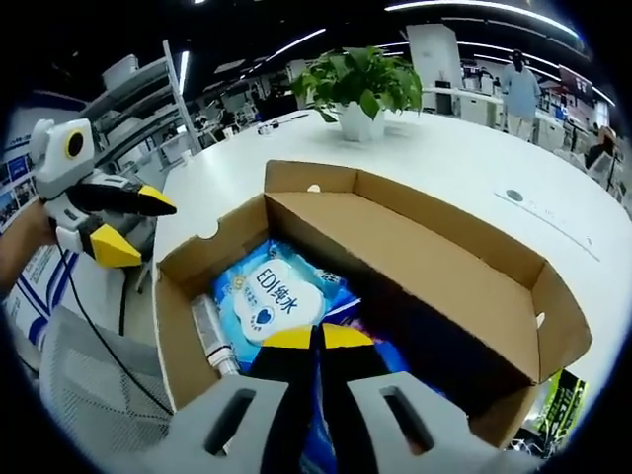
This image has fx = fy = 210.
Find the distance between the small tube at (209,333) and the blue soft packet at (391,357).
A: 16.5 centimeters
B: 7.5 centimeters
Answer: A
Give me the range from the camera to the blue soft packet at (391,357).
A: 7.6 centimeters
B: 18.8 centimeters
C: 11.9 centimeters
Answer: C
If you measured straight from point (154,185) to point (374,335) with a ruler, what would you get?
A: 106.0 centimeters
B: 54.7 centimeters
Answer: A
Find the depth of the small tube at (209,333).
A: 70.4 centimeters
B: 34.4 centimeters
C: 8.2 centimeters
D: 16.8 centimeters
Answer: D
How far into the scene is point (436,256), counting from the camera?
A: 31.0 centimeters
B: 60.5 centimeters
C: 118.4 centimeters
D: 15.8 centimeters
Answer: D
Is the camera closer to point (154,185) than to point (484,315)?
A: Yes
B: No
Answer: B
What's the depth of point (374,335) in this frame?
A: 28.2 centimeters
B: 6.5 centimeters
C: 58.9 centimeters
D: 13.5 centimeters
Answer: D
